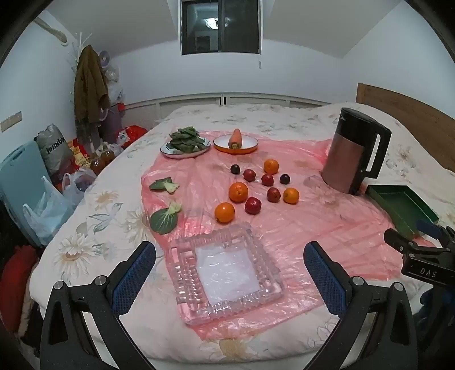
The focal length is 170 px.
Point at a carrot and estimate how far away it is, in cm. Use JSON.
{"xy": [236, 139], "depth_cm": 59.8}
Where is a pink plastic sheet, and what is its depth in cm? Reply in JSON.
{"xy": [346, 224], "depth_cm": 31.0}
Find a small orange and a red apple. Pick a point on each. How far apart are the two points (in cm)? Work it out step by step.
Small orange: at (225, 211), depth: about 33.9 cm
Red apple: at (253, 204), depth: about 35.6 cm
Difference across the image: about 5.9 cm
Depth difference = 35.6 - 33.9 = 1.7 cm
Total distance = sqrt(difference across the image^2 + depth difference^2) = sqrt(5.9^2 + 1.7^2) = 6.1 cm
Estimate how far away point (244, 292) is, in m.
0.22
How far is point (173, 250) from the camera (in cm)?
27.6
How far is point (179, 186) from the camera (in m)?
0.42
